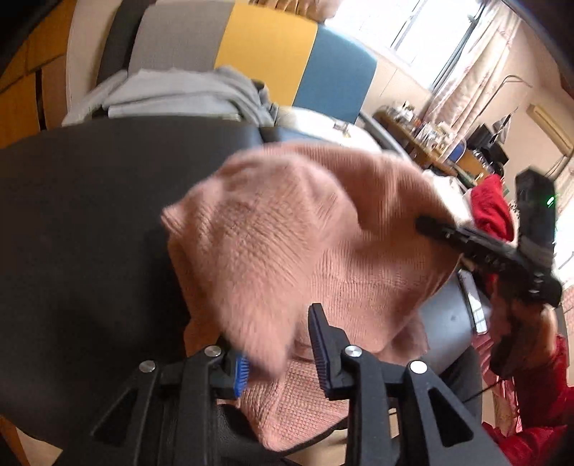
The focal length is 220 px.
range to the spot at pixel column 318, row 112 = 92 cm
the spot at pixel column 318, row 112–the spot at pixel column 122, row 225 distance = 103 cm
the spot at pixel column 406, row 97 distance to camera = 116 cm
